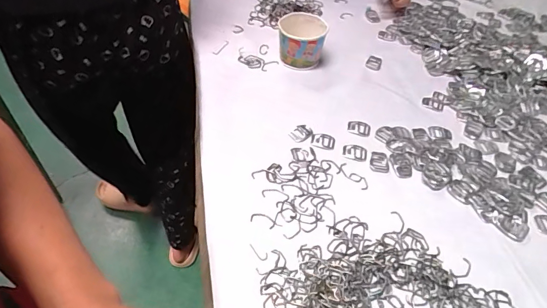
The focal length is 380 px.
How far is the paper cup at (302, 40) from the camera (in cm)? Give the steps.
Edge pixels: (302, 12), (302, 69)
Real size ≈ 11.1 cm
Size in pixels = 69 - 12 = 57 px
Distance from the camera = focal length * real size / size in pixels = 380 * 11.1 / 57 = 74.0 cm
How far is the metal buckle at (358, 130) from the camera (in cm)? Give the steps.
Edge pixels: (347, 125), (370, 131)
Real size ≈ 4.0 cm
Size in pixels = sqrt((370 - 347)^2 + (131 - 125)^2) = 24 px
Distance from the camera = focal length * real size / size in pixels = 380 * 4.0 / 24 = 63.3 cm
